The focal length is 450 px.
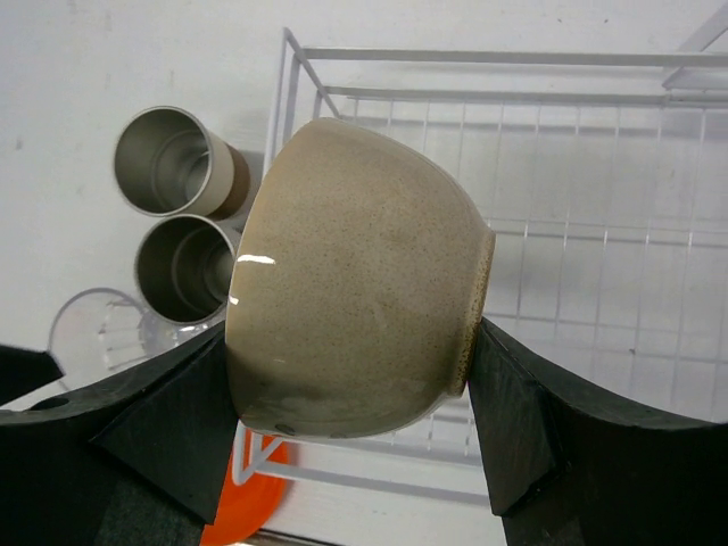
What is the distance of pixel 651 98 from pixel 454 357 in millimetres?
273

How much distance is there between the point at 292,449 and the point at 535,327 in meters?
0.226

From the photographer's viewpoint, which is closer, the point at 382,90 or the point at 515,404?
the point at 515,404

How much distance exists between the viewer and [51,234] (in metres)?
0.416

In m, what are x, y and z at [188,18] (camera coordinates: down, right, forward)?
(-0.227, -0.166, 0.399)

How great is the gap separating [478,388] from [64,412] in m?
0.101

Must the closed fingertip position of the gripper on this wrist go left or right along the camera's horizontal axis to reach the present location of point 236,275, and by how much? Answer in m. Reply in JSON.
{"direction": "left", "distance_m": 0.029}

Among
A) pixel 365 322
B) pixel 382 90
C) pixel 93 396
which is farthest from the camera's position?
pixel 382 90

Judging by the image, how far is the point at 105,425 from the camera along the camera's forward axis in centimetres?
7.0

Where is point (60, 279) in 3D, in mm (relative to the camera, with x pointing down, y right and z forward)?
(8, -292, 414)

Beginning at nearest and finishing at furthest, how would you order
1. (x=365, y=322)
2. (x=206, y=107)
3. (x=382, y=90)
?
(x=365, y=322) < (x=382, y=90) < (x=206, y=107)

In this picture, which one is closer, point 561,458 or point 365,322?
point 561,458

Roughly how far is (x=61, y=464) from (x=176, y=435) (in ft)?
0.115

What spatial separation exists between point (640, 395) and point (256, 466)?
28.7 centimetres

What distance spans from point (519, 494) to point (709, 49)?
1.299 ft

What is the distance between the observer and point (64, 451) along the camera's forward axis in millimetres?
60

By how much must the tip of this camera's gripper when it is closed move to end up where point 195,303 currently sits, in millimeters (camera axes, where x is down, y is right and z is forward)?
(7, -135, 203)

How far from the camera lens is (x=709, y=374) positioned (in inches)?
13.17

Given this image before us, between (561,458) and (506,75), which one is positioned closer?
(561,458)

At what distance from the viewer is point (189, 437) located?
101 millimetres

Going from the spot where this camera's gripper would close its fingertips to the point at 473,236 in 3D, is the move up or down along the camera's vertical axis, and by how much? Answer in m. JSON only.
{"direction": "up", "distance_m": 0.028}

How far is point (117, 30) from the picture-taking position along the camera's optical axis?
0.409 metres

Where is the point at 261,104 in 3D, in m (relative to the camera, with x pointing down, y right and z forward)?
(-0.145, -0.097, 0.388)

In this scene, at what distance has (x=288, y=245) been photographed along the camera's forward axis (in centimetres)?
11.3

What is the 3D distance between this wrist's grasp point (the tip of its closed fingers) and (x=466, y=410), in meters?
0.246

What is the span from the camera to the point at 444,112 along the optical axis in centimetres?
36.6

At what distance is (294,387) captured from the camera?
0.385 feet
